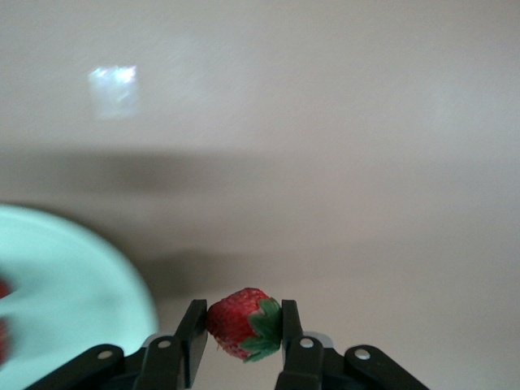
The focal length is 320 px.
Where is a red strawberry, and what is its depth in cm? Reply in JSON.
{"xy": [242, 321], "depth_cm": 13.9}
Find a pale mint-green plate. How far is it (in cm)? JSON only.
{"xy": [80, 298], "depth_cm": 21.9}
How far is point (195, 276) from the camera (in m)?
0.249
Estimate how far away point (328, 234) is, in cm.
27.9
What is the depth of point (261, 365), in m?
0.288
